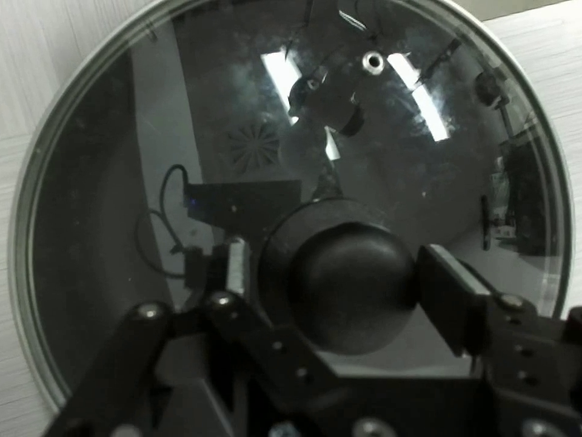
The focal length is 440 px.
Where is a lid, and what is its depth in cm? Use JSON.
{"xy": [359, 99], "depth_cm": 18.1}
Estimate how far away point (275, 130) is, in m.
0.185
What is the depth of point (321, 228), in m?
0.156
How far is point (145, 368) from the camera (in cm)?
9.5
